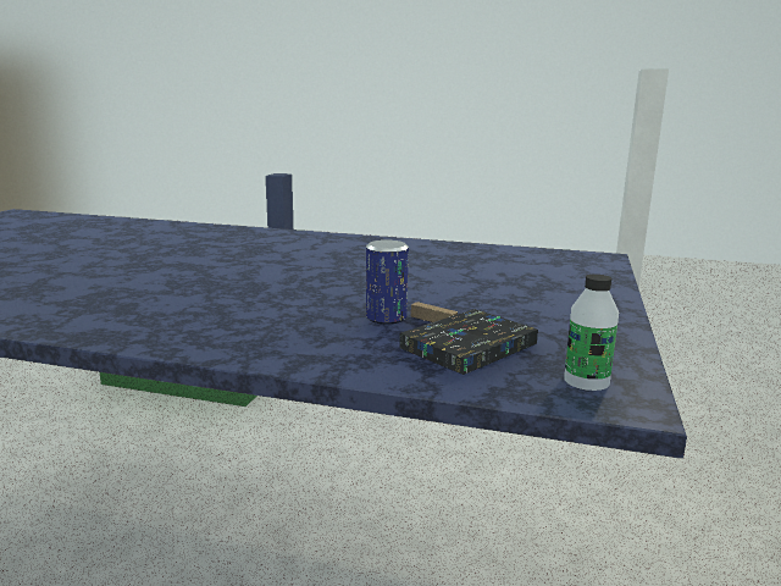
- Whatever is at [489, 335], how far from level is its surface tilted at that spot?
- 0 degrees.
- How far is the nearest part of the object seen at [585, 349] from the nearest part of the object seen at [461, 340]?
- 8.6 centimetres.
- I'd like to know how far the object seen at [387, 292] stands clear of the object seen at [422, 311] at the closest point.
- 0.7 centimetres.
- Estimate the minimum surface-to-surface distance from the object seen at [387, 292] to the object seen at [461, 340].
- 7.3 centimetres.
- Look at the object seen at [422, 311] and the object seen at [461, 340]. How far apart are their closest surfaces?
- 0.8 centimetres.
